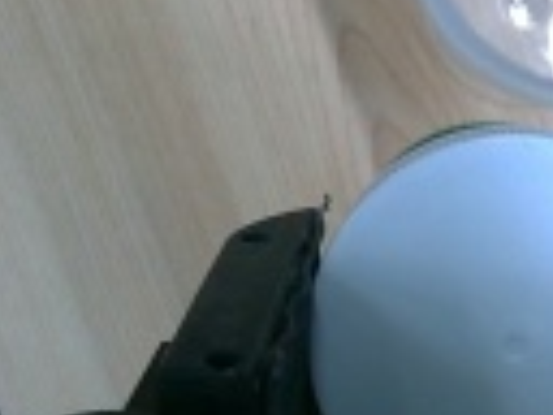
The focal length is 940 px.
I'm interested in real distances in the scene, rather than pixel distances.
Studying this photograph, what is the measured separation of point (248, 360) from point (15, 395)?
0.739ft

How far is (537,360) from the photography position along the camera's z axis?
8.5 cm

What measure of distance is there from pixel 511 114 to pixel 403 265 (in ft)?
0.60

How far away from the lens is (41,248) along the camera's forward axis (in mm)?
281

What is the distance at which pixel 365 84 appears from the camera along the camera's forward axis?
0.27 m

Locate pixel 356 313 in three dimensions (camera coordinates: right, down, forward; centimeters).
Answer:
(0.8, 1.0, 8.8)

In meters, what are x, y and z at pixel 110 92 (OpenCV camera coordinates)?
(-0.045, -0.032, 0.276)

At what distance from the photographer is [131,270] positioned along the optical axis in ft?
0.91

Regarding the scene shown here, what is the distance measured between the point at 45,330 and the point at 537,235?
219 millimetres

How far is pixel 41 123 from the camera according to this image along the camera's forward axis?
0.28 meters

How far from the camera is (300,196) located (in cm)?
26.9

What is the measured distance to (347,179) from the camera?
0.27m

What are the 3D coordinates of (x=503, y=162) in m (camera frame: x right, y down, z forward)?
(0.021, -0.004, 0.086)

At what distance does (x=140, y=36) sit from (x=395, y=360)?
0.662ft

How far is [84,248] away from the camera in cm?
27.9

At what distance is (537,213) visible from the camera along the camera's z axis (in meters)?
0.09
